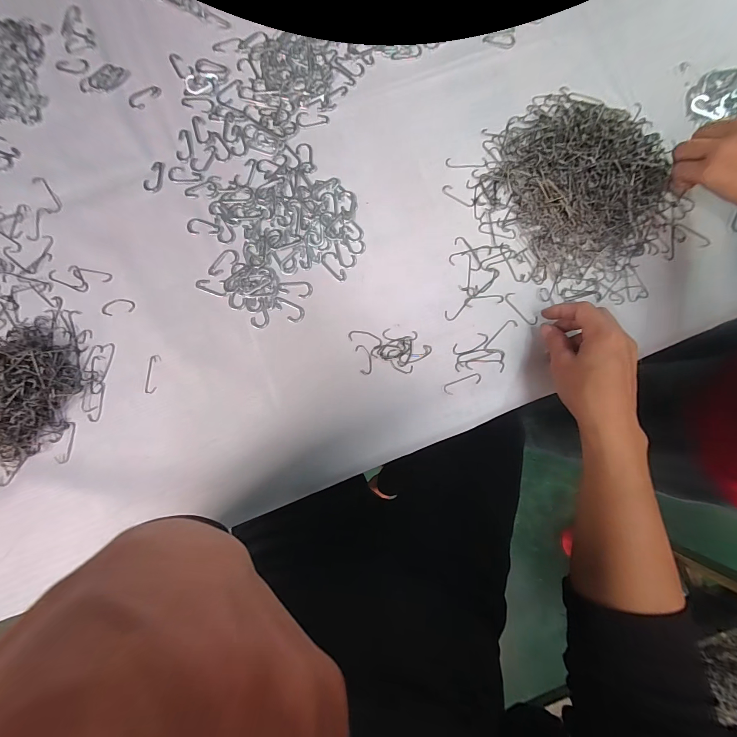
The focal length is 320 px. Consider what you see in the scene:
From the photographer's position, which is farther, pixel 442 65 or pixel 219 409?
pixel 442 65

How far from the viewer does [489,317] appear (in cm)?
34.5

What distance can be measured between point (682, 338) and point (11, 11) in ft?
2.751

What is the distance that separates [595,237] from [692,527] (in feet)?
4.789

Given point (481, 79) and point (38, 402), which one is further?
point (481, 79)

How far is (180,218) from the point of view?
34.6 centimetres

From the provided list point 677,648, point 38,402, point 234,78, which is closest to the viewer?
point 677,648

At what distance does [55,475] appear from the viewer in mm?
323

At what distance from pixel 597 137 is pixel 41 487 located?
680mm

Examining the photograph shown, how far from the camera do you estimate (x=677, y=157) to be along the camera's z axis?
0.315 m

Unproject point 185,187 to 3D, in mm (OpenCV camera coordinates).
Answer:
(-201, -198, 350)

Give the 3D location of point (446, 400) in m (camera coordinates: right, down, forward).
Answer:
(0.082, 0.034, 0.335)

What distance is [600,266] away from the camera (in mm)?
349

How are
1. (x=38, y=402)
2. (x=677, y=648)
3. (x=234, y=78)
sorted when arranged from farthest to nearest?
(x=234, y=78) → (x=38, y=402) → (x=677, y=648)

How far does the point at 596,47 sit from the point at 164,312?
57.8 cm

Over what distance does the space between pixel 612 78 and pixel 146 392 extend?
24.67 inches

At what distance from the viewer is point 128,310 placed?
1.110 ft

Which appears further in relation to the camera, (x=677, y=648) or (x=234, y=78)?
(x=234, y=78)

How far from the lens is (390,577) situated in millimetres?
349

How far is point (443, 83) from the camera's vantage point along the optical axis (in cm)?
36.6

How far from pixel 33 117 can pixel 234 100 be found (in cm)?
22.1

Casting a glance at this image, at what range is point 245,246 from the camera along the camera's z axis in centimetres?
34.4

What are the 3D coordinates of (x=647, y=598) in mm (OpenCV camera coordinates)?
(195, 161, 223)
